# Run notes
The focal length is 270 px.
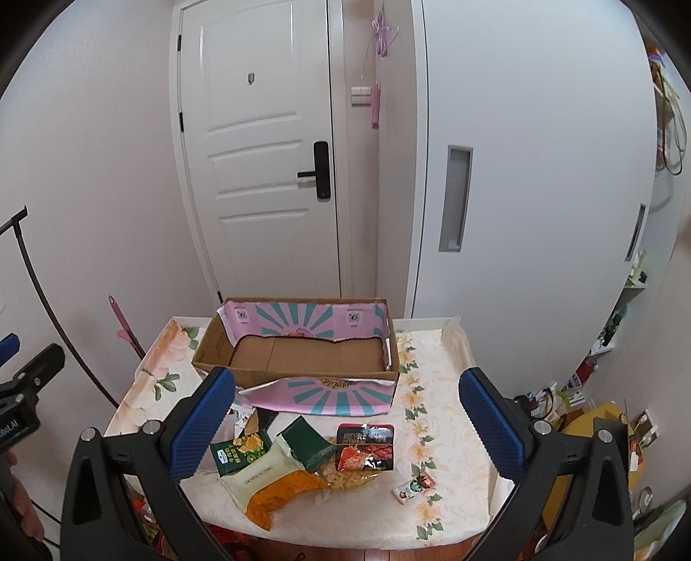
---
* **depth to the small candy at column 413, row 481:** 28.3 cm
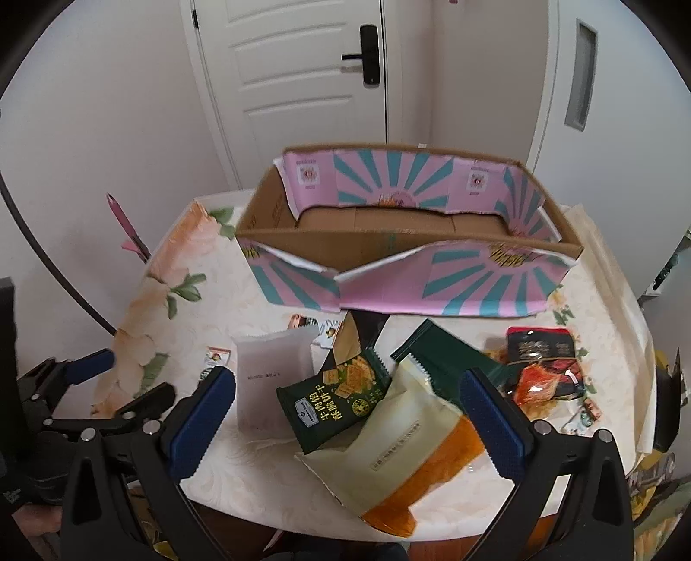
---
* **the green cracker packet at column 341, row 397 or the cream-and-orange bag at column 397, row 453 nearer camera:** the cream-and-orange bag
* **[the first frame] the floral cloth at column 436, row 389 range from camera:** 41.9 cm
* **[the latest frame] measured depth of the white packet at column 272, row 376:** 19.4 cm
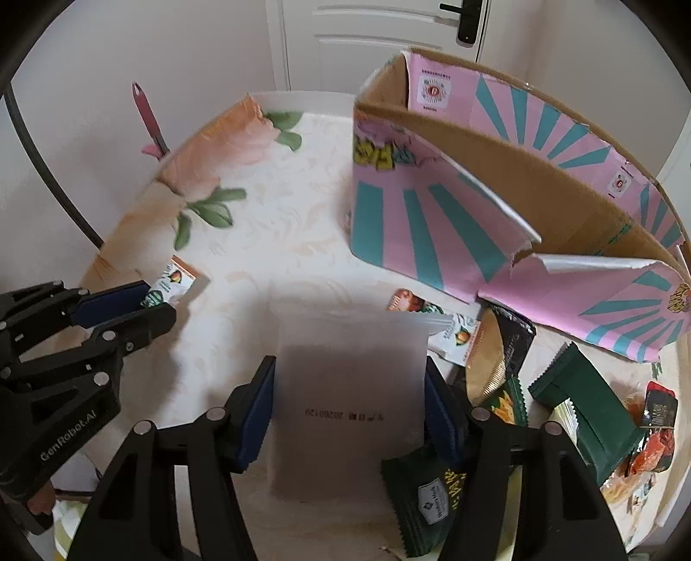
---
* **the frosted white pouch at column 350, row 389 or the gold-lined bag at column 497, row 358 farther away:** the gold-lined bag
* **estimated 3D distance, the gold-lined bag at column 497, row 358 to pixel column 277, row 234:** 16.1 cm
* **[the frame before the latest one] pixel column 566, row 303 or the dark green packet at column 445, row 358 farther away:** pixel column 566, row 303
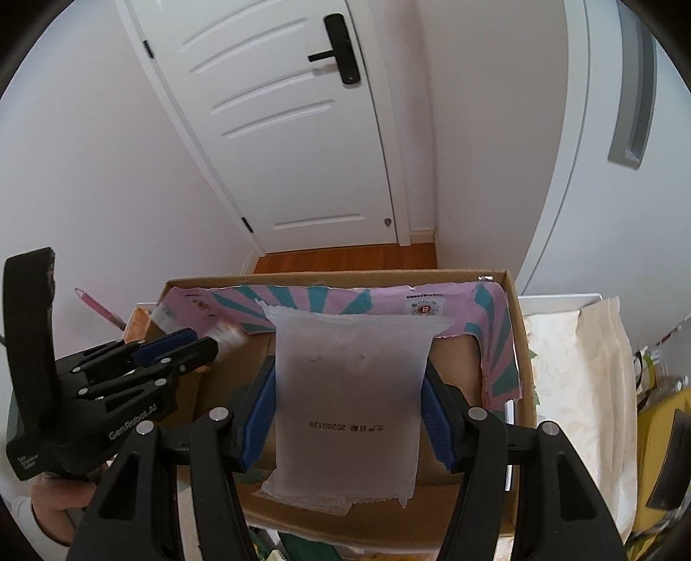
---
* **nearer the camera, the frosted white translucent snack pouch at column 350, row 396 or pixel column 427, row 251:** the frosted white translucent snack pouch at column 350, row 396
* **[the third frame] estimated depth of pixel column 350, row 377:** 10.2 cm
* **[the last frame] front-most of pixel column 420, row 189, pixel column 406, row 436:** pixel column 406, row 436
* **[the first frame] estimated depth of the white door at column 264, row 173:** 110.5 cm
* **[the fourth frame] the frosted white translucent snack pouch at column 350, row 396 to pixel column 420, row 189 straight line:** 108.6 cm
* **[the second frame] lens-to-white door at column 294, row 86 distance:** 82.2 cm
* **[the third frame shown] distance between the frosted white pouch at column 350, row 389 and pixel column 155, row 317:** 10.7 cm
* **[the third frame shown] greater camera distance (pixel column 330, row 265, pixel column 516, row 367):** pixel column 330, row 265
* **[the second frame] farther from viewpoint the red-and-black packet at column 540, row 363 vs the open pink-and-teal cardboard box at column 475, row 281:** the open pink-and-teal cardboard box
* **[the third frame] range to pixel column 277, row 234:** 17.8 cm
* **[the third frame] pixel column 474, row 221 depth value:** 10.2 cm
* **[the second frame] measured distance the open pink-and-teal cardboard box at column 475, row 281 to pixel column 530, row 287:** 6.4 cm
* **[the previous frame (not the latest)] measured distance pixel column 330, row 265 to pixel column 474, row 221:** 9.2 cm
